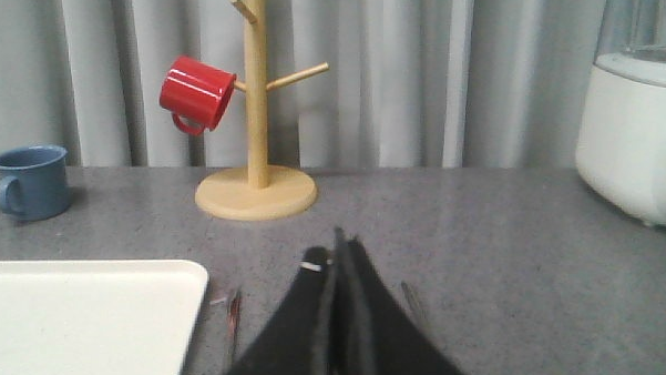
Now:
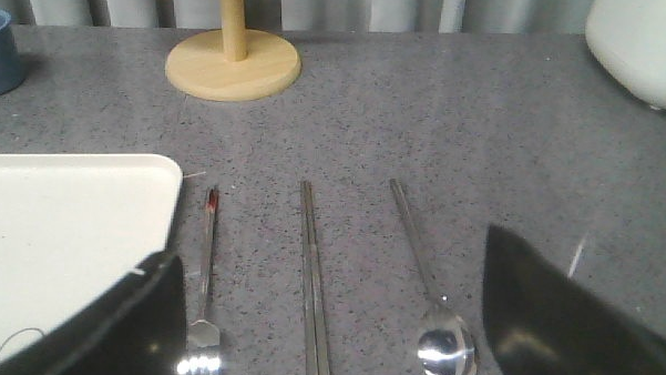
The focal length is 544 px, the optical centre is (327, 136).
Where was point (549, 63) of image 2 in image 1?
[545, 191]
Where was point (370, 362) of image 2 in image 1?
out of view
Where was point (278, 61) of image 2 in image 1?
[297, 188]
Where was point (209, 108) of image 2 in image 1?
[234, 226]
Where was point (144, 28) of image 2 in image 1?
[177, 167]
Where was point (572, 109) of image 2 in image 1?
[570, 226]
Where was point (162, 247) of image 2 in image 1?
[188, 338]
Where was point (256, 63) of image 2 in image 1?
[277, 190]
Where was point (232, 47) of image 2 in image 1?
[255, 175]
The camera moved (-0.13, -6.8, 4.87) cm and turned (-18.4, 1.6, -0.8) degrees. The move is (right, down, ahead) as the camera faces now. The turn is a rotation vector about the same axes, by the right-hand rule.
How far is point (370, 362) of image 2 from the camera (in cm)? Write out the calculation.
Same point in image 1: out of view, so can't triangulate
Depth ≈ 33.3 cm
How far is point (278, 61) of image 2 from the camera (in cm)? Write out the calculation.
Same point in image 1: (297, 188)
Lens distortion: small
Corrected for the turn = (297, 188) rotated by (18.4, -1.6, 0.8) degrees = (281, 10)
Parallax in y = 10 − 61 = -51 px
Pixels from centre = 10 − 136 = -126 px
Depth = (focal length × move down − pixels from centre × move ahead) / parallax = (544 × (-6.8) − (-126) × 4.87) / (-51) = (-3699.2 − (-613.62)) / (-51) = -3085.58 / (-51) = 60.5 cm
